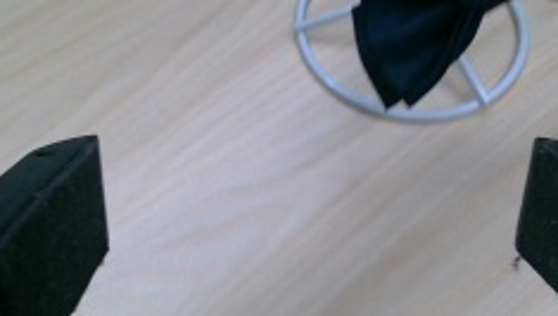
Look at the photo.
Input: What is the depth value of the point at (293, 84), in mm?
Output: 295
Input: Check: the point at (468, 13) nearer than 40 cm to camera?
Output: yes
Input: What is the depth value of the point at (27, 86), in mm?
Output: 300
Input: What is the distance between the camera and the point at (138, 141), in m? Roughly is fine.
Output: 0.28
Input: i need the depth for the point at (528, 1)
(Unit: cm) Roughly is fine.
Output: 32
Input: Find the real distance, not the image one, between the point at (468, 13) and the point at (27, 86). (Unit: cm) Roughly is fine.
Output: 24
